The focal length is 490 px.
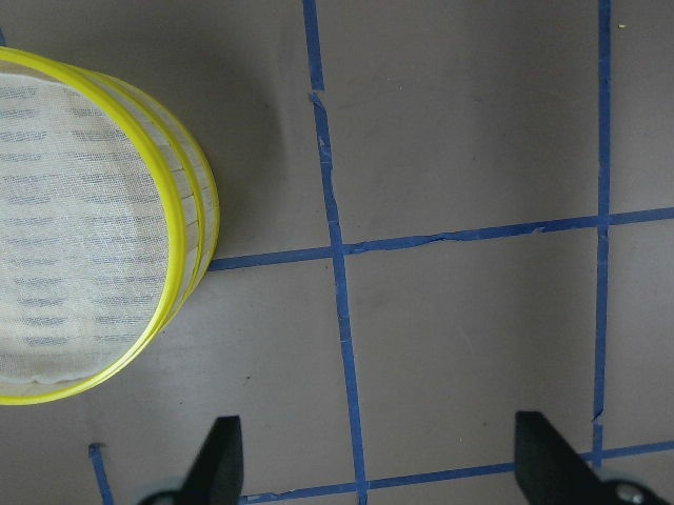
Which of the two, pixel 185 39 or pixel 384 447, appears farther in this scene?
pixel 384 447

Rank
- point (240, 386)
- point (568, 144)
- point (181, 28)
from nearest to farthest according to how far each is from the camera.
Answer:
1. point (181, 28)
2. point (568, 144)
3. point (240, 386)

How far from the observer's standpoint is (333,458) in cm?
47.2

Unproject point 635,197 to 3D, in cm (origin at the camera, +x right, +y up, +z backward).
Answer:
(25.8, 4.8, -42.6)

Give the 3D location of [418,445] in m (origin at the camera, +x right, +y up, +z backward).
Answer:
(0.077, -0.187, -0.473)

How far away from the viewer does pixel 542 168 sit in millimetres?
417

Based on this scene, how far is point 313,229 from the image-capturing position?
420mm

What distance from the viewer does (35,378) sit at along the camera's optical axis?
1.108ft

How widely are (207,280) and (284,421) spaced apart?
153 millimetres

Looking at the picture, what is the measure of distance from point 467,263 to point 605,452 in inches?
9.77

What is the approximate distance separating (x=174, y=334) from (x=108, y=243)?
0.135m

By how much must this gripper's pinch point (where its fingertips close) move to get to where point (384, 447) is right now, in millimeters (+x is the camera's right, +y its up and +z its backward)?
(32, -130, -311)

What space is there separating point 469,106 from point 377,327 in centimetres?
20.5

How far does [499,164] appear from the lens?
0.414 m

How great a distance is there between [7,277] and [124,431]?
197mm

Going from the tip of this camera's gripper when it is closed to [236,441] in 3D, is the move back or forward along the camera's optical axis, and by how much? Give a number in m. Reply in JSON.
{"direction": "back", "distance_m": 0.021}

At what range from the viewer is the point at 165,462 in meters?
0.464

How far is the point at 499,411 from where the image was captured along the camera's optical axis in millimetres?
469

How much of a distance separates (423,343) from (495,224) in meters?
0.125

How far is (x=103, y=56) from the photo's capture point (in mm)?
380

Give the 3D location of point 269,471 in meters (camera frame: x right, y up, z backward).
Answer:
(-0.068, -0.212, -0.472)

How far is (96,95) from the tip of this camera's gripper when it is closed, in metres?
0.236

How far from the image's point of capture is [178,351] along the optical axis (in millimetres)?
439

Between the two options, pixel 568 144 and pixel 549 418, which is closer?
pixel 568 144

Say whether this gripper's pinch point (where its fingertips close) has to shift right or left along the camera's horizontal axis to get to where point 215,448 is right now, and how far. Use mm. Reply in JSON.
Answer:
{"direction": "left", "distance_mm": 44}

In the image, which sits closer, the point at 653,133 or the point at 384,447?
the point at 653,133

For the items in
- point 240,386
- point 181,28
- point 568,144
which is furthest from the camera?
point 240,386
